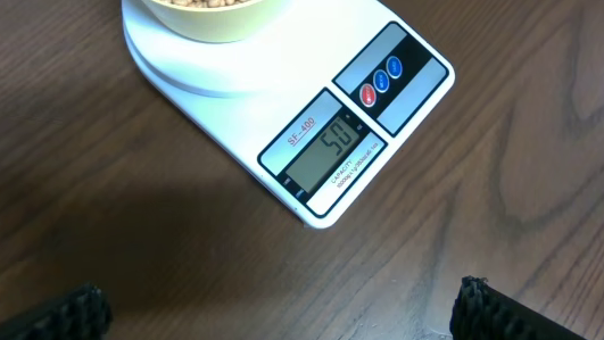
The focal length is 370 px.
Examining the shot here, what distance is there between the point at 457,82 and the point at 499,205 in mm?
93

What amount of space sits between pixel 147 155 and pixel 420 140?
18.6cm

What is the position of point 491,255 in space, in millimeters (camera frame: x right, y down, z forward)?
(122, 55, 242)

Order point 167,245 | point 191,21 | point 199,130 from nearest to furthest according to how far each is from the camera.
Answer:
point 191,21, point 167,245, point 199,130

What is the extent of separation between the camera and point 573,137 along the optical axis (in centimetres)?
27.2

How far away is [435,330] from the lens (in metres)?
0.225

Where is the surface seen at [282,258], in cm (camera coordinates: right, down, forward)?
(-1.2, 5.5, 22.9)

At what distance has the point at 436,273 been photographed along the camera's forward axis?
0.235 m

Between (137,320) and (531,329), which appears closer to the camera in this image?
(531,329)

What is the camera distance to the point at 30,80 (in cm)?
24.9

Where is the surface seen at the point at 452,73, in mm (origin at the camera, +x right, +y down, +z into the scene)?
(103, -67, 261)

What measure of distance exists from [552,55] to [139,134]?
1.023 ft

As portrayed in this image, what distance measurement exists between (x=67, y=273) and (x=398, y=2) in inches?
11.89

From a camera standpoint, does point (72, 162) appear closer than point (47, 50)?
Yes

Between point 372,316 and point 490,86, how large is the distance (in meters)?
0.186

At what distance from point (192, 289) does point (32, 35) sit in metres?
0.219

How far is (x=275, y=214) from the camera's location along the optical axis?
0.777 feet

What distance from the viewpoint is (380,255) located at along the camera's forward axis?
235 mm

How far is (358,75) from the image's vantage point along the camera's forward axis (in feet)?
0.815

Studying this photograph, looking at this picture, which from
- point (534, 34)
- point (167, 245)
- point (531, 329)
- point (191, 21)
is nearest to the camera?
point (531, 329)

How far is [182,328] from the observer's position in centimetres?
21.2

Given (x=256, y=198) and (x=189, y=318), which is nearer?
(x=189, y=318)

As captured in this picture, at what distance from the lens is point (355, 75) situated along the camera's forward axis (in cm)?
24.8
